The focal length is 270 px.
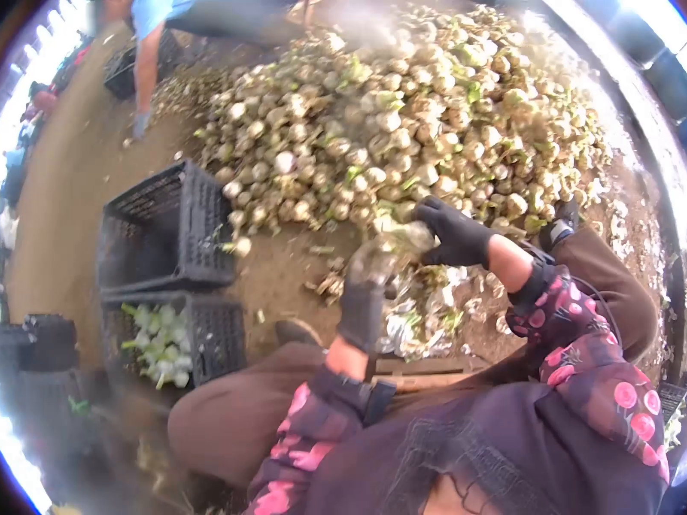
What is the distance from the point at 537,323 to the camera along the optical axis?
0.917 ft

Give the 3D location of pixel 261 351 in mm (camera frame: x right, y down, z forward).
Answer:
(-238, 264, 694)

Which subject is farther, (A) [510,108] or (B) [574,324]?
(A) [510,108]

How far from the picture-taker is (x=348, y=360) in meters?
0.314

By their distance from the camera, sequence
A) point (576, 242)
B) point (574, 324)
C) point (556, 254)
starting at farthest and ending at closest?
1. point (556, 254)
2. point (576, 242)
3. point (574, 324)

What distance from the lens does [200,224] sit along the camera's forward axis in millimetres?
590

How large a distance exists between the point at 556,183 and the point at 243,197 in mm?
910

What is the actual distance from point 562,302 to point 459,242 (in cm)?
16.9

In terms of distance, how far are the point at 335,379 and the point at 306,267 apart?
0.414 metres

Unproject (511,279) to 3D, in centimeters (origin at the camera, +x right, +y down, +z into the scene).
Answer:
(22.8, 2.8, 30.7)

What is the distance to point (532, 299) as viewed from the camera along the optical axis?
0.917ft

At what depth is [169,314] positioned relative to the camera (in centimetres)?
69.1

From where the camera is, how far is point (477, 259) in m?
0.332

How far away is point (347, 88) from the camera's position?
0.563 metres

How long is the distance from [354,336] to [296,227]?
1.456 ft

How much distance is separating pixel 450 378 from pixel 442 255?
28.4cm

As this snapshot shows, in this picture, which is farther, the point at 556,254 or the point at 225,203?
the point at 225,203

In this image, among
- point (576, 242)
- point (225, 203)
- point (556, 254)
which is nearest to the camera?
point (576, 242)

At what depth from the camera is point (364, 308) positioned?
326 mm

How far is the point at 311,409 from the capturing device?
0.890ft

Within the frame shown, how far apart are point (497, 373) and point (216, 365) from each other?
1.993 ft

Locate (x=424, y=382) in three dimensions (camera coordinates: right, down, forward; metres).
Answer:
(0.160, 0.250, 0.469)

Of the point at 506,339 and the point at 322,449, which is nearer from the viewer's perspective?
the point at 322,449
